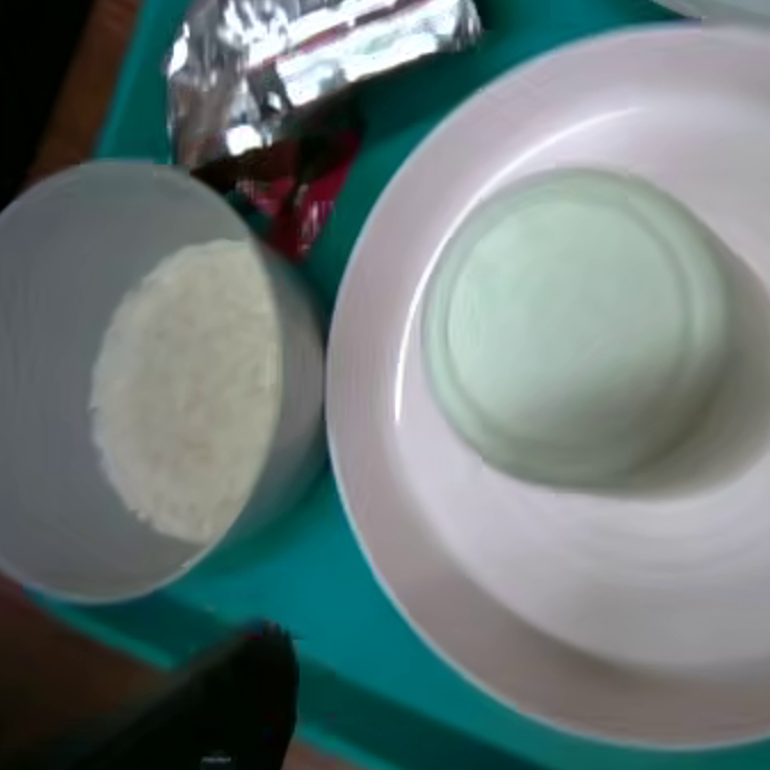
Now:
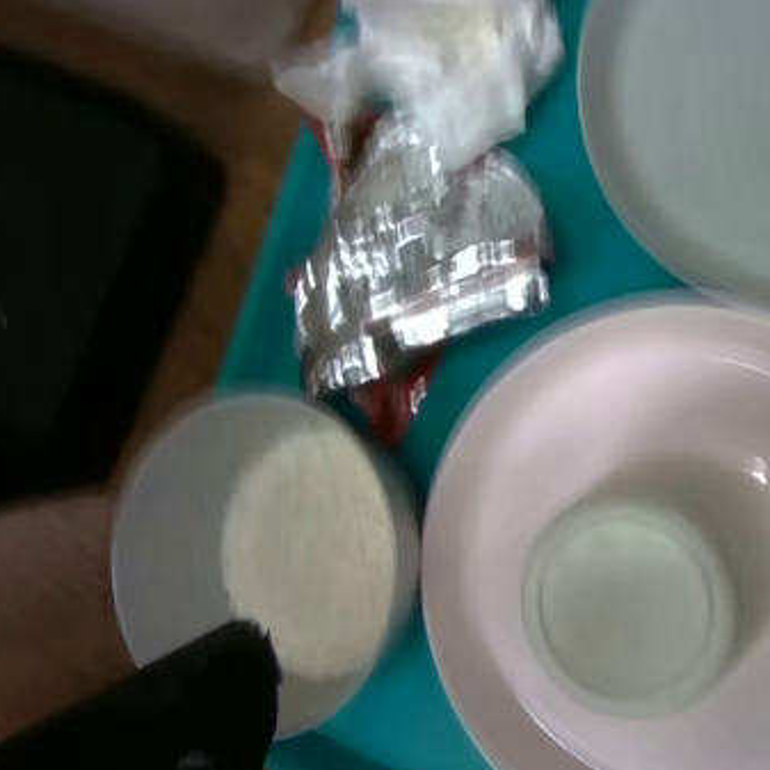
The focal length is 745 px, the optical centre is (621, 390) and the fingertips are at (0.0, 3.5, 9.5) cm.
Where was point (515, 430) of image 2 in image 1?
[446, 210]
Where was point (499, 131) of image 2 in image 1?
out of view
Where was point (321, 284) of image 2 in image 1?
[195, 35]
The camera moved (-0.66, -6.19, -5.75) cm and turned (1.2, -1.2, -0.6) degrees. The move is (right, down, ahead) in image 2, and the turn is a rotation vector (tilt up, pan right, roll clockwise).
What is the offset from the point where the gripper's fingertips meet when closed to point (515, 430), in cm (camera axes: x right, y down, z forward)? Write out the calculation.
Match in image 1: (446, 210)
Lens distortion: small
Corrected for the turn = (446, 210) rotated by (-1.2, 1.2, 0.6) degrees = (465, 226)
Shift in y = 226 - 430 = -204 px
Pixels from centre = 226 - 390 = -164 px
Depth = (focal length · move down - pixels from centre · move ahead) / shift = (745 · (-6.19) - (-164) · (-5.75)) / (-204) = (-4611.55 - 943) / (-204) = -5554.55 / (-204) = 27.2 cm
Right of the camera = (x - centre x) · depth / focal length = (515 - 621) · 27.2 / 745 = -3.9 cm
Down from the camera = (y - centre y) · depth / focal length = (430 - 390) · 27.2 / 745 = 1.5 cm
Offset = (right, down, depth) - fingertips = (-3.9, 1.5, 27.2) - (0.0, 3.5, 9.5) = (-3.9, -2.0, 17.7) cm
Would closing now pinch that exact spot? no
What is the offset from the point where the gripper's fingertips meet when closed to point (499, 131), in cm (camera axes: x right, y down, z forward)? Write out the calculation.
Match in image 1: out of view, so can't triangulate
Estimated depth ≈ 27.9 cm
Right of the camera = (x - centre x) · depth / focal length = (499 - 621) · 27.9 / 745 = -4.6 cm
Down from the camera = (y - centre y) · depth / focal length = (131 - 390) · 27.9 / 745 = -9.7 cm
Offset = (right, down, depth) - fingertips = (-4.6, -9.7, 27.9) - (0.0, 3.5, 9.5) = (-4.6, -13.2, 18.4) cm
Would closing now pinch that exact spot? no
